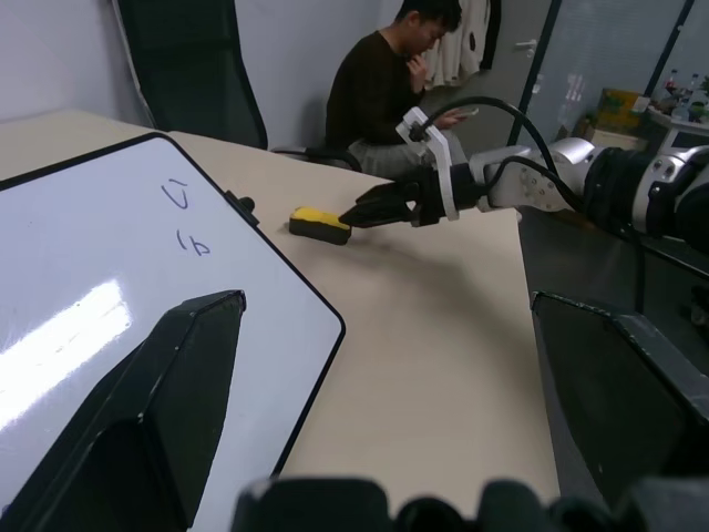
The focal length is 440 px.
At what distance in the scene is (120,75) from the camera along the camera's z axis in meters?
0.898

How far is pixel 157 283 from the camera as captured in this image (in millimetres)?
238

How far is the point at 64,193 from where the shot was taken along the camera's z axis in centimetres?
22.6

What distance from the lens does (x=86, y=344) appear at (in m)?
0.194

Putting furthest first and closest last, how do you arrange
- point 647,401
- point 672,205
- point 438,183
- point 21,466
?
1. point 438,183
2. point 672,205
3. point 21,466
4. point 647,401

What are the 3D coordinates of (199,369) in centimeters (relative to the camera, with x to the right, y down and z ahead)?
(-2.6, 1.7, 7.4)

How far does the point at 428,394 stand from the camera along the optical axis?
0.299m

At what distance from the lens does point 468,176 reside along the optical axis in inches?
16.06

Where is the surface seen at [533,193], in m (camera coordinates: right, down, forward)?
(0.158, -0.066, 0.385)

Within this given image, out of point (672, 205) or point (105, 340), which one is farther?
point (672, 205)

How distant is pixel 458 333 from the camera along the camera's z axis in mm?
361

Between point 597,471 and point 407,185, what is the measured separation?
0.372 m

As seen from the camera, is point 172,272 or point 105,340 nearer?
point 105,340

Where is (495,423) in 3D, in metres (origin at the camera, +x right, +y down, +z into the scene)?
(0.092, 0.102, 0.285)

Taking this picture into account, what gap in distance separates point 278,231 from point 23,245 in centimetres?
28.9

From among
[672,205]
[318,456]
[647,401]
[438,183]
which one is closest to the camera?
[647,401]

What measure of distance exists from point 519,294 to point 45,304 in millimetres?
378

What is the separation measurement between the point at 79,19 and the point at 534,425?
99.1cm

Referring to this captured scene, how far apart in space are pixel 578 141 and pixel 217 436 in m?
0.387

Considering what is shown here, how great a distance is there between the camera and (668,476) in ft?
0.204

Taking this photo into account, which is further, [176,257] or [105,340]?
[176,257]

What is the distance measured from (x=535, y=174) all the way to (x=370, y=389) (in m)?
0.233

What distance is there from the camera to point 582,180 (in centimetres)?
35.4
